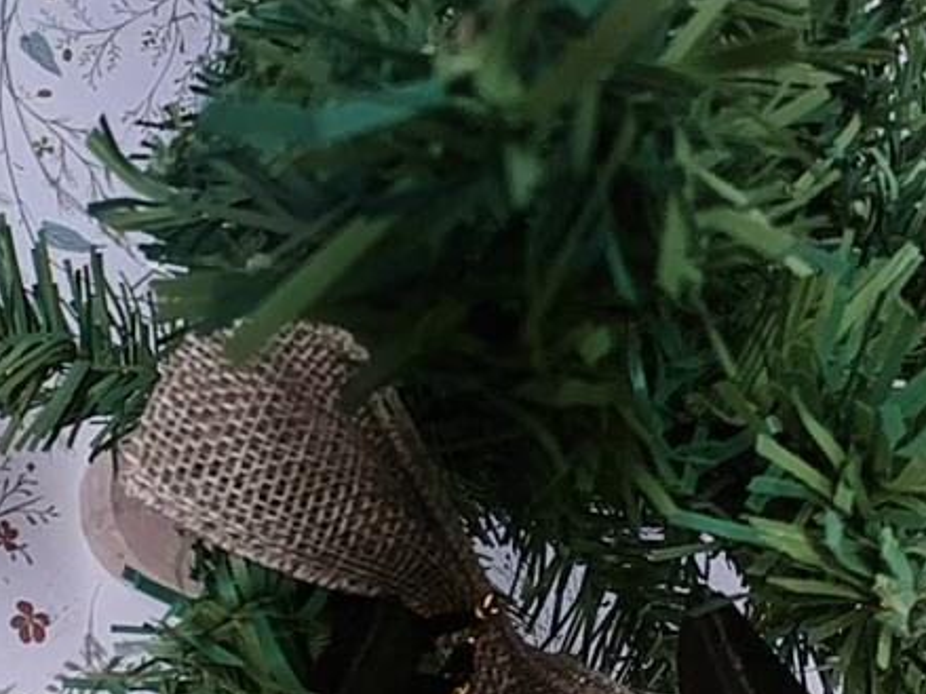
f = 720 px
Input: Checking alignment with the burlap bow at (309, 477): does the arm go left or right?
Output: left
